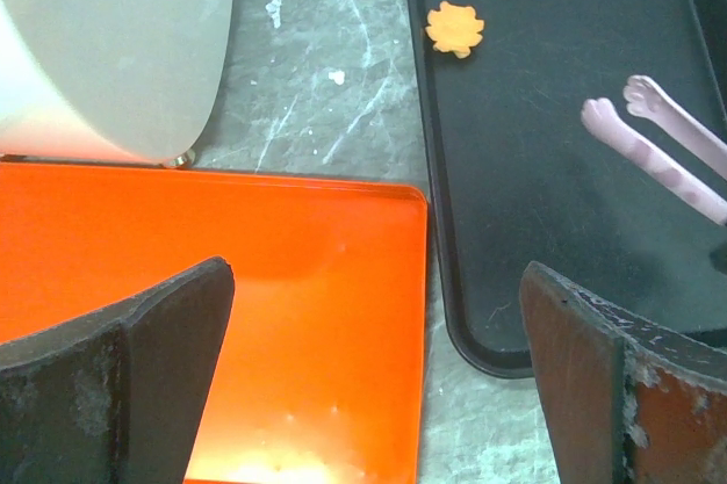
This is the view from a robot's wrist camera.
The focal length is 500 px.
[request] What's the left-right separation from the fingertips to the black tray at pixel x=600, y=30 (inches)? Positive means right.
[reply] +6.5
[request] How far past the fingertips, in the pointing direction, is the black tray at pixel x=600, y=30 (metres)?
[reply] 0.273
